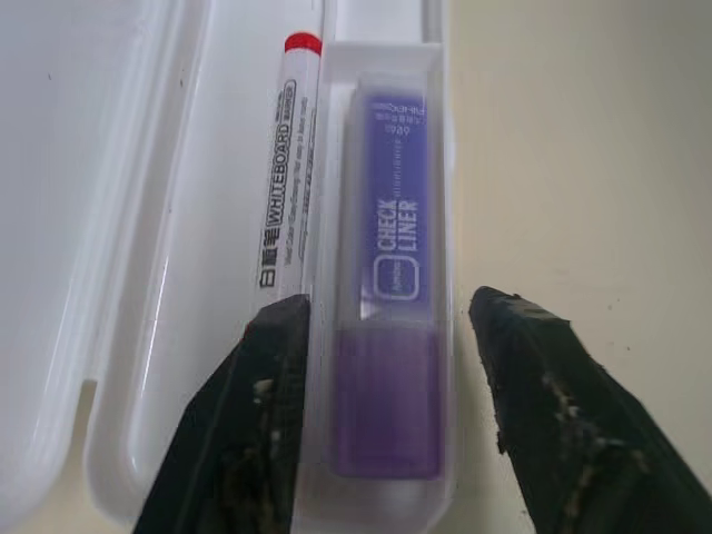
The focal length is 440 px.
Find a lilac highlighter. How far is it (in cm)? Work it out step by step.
Pixel: (389, 297)
Edge pixels: (388, 79), (388, 477)
Apparent size = 477 - 79 = 398 px
Real size ≈ 10.4 cm
Distance from the camera = focal length * real size / apparent size = 440 * 10.4 / 398 = 11.5 cm
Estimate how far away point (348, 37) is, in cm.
14.5
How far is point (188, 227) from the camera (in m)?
0.127
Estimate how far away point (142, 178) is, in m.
0.129
